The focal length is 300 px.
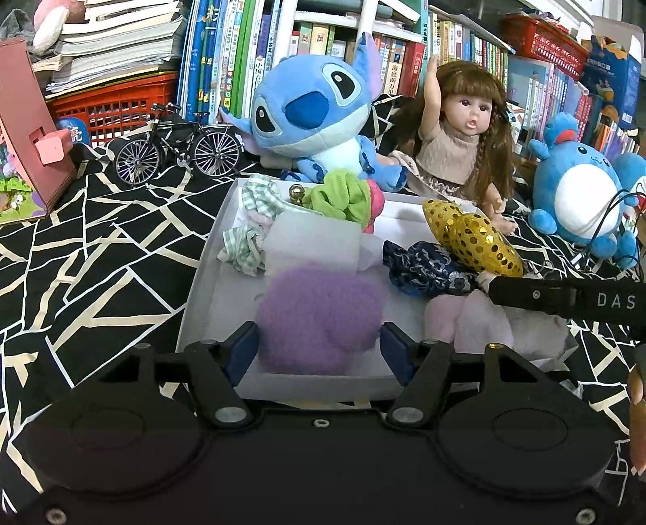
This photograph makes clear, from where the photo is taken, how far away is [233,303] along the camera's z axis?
21.3 cm

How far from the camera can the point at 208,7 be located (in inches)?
11.00

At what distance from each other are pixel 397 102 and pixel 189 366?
17.71 inches

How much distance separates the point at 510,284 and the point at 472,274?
3.31 inches

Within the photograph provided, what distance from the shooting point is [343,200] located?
0.833 feet

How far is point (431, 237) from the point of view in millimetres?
329

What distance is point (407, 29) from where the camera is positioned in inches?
14.86

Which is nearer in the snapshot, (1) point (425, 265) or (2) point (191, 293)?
(2) point (191, 293)

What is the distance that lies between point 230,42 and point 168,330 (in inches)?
14.81

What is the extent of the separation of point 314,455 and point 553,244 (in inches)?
20.49

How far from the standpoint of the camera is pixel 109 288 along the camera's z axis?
7.81 inches

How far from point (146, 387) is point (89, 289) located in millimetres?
196

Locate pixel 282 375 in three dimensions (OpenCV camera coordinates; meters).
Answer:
(-0.018, 0.057, 0.134)

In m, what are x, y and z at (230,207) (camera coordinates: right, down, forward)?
(-0.087, -0.046, 0.279)

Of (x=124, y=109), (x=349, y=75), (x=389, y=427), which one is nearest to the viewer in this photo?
(x=389, y=427)

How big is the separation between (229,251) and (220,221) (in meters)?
0.041

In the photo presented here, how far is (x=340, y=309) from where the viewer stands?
14.6 cm

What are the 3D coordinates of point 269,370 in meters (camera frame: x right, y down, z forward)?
(-0.025, 0.057, 0.139)

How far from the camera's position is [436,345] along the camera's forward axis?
0.094 metres

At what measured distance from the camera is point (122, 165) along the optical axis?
1.042 feet

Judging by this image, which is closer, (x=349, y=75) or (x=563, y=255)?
(x=349, y=75)

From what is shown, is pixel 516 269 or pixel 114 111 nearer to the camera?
pixel 516 269

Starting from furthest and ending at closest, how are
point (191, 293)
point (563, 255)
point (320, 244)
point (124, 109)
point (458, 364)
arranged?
point (563, 255), point (124, 109), point (320, 244), point (191, 293), point (458, 364)
